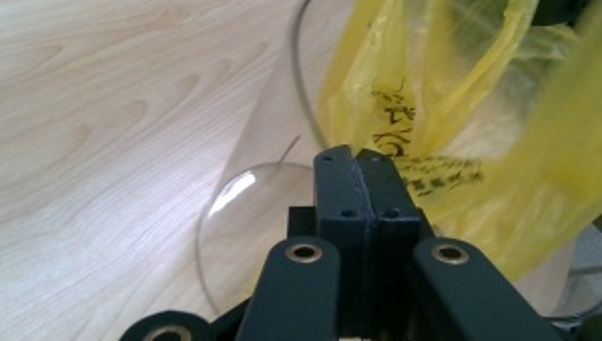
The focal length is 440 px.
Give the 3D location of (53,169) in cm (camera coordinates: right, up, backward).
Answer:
(-14.0, 0.1, -24.8)

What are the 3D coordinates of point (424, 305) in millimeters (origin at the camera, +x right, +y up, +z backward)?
(19, -21, -67)

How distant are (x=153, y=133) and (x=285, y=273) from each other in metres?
0.244

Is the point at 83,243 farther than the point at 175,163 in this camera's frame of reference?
No

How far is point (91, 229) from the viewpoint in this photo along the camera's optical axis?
0.241m

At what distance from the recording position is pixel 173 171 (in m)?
0.280

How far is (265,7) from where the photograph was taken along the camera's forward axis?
41.3cm

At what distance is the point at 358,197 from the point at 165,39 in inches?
11.54

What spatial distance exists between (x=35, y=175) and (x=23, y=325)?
0.264ft

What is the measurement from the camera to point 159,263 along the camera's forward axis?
248mm

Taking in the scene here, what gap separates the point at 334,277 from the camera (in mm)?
66

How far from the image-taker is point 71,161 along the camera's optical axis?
0.255 meters

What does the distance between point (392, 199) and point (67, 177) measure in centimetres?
22.1

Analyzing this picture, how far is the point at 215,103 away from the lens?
1.067ft

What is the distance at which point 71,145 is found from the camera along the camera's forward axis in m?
0.260

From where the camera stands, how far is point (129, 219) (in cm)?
25.3

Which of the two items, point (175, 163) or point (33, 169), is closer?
point (33, 169)

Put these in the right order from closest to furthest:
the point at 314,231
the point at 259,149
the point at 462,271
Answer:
the point at 462,271
the point at 314,231
the point at 259,149

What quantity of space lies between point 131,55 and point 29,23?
6.5cm

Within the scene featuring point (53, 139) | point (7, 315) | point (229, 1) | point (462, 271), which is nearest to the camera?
point (462, 271)

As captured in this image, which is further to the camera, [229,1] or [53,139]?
[229,1]

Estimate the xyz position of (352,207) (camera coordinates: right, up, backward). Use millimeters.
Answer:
(10, -7, -85)
